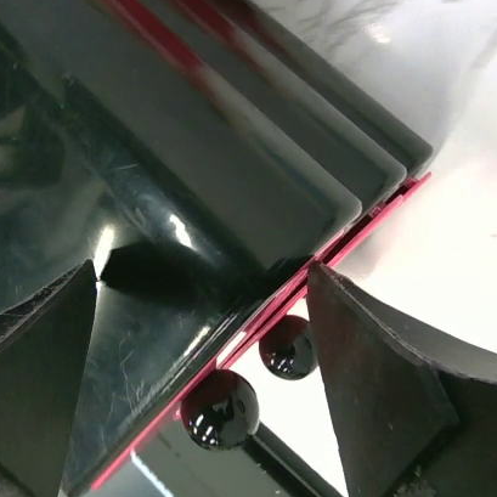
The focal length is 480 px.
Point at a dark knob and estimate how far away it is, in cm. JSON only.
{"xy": [220, 411], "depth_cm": 17.9}
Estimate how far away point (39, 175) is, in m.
0.17
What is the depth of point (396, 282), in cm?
28.8
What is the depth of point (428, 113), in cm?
25.6
